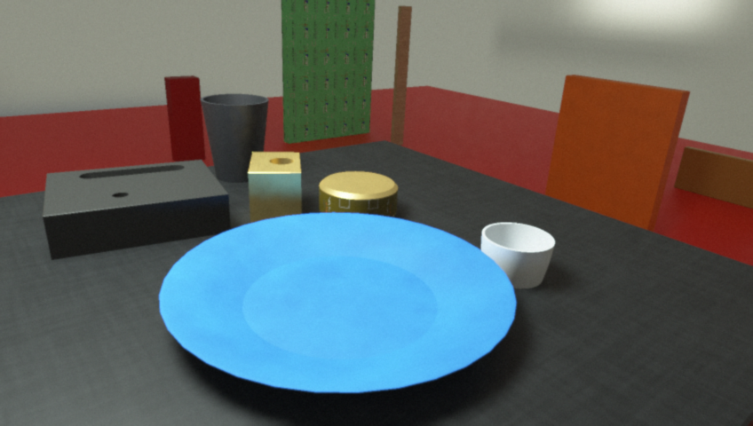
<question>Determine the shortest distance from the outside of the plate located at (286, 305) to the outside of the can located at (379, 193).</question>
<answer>2.1 cm</answer>
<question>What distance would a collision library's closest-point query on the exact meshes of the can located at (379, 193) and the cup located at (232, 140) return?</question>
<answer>11.6 cm</answer>
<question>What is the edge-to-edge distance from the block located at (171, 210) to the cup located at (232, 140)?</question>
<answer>4.0 cm</answer>
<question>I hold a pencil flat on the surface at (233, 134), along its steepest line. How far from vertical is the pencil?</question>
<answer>7°</answer>
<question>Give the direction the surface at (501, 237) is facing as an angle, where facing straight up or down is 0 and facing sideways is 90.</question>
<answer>84°</answer>
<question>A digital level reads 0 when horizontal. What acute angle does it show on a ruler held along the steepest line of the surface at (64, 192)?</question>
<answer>0°</answer>
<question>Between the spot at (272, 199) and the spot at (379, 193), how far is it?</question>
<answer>10.9 cm</answer>
